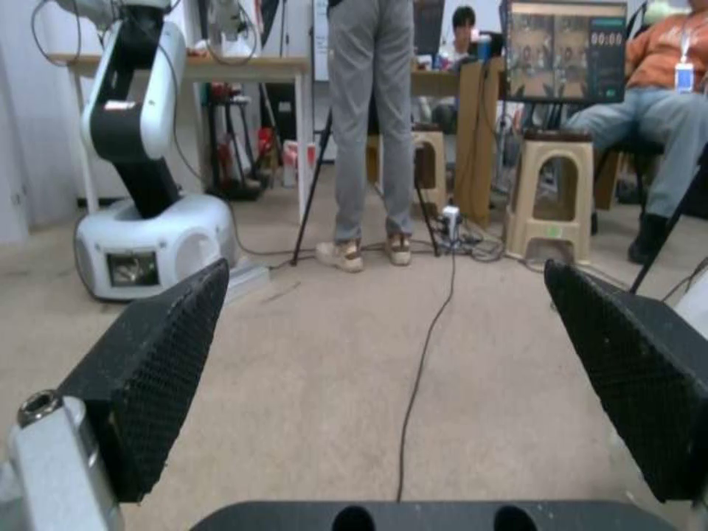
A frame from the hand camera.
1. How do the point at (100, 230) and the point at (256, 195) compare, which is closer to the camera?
The point at (100, 230)
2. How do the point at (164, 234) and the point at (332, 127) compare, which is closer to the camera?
The point at (164, 234)
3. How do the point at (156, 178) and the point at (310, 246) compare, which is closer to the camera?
The point at (156, 178)
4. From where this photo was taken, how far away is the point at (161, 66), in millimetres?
1128mm
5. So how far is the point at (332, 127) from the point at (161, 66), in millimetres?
576mm
